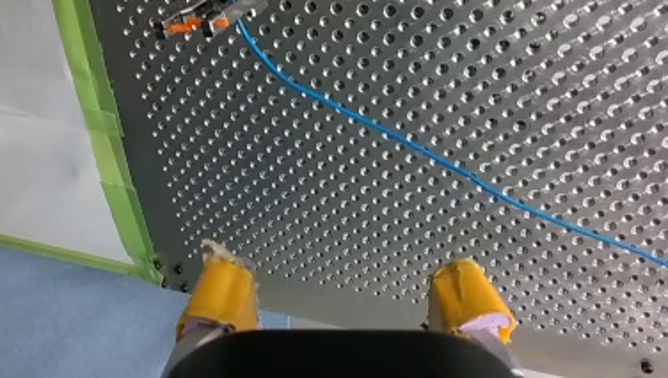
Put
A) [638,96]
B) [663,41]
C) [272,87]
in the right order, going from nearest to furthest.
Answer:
1. [663,41]
2. [638,96]
3. [272,87]

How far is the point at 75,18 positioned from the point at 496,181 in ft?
1.27

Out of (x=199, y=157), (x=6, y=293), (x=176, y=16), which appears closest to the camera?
(x=176, y=16)

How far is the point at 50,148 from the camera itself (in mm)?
589

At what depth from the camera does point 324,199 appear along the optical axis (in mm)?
503

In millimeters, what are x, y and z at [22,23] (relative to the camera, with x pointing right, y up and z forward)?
(-290, 154, 502)

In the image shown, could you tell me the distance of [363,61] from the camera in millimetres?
411

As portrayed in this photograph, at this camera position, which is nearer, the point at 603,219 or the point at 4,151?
the point at 603,219

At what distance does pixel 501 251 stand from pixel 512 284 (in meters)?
0.04

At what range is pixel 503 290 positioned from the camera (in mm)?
499

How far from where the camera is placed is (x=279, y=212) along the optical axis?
0.53m

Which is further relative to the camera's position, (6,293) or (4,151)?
(6,293)

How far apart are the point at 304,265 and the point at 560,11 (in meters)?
0.34

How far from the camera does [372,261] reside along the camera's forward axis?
0.53 meters

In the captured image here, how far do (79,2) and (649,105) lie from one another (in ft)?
1.49

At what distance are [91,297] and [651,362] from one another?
0.73m

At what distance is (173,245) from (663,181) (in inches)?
19.12

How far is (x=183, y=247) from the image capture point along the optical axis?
611 millimetres

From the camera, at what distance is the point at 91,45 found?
484 mm

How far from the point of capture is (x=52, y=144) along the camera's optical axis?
58.5 cm

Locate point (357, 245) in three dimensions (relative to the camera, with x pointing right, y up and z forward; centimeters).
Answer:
(2.4, -5.6, 52.4)

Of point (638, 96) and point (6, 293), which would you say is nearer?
point (638, 96)

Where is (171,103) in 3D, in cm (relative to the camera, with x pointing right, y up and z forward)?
(-14.9, 7.8, 49.4)
